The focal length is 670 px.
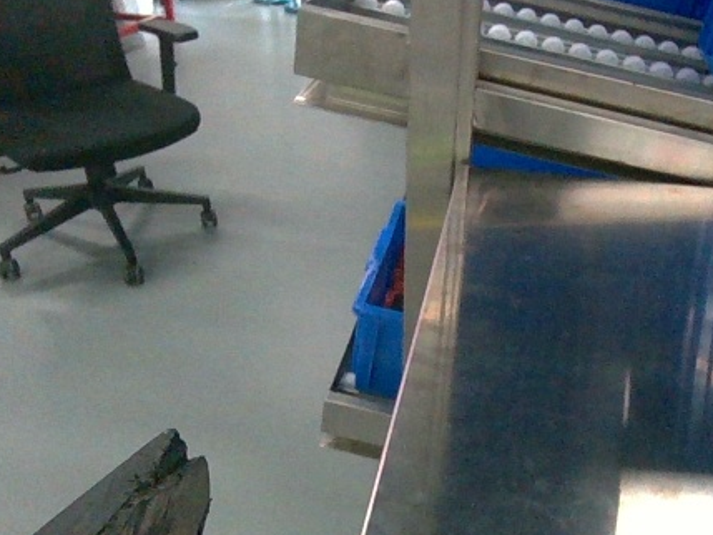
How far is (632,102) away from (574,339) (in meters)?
0.355

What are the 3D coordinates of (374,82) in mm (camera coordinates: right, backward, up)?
(20, -719, 194)

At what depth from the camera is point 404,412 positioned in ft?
1.246

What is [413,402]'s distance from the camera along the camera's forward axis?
387 mm

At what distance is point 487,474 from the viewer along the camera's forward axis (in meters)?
0.338

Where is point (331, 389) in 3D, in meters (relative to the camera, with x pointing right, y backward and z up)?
(-0.039, -1.047, -0.192)

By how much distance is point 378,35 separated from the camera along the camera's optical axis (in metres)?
0.693

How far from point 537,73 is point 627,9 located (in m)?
0.487

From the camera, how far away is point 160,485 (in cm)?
8.7

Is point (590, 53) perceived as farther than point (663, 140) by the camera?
Yes

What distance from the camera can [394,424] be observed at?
372 millimetres

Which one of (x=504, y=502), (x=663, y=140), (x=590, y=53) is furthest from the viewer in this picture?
(x=590, y=53)

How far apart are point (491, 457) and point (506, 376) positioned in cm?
7.1

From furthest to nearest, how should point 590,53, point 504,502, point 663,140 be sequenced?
point 590,53 > point 663,140 > point 504,502

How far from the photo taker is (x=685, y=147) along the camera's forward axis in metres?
0.652

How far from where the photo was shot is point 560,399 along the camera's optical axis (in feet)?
1.268

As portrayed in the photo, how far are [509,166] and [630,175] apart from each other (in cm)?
13.1

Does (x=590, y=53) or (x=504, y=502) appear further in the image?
(x=590, y=53)

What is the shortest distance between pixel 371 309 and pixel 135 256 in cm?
121.3

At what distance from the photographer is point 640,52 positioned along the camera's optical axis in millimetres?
947

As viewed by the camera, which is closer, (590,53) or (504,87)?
(504,87)

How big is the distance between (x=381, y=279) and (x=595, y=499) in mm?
757

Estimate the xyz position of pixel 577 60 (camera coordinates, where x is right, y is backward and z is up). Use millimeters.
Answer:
(286, -861, 269)
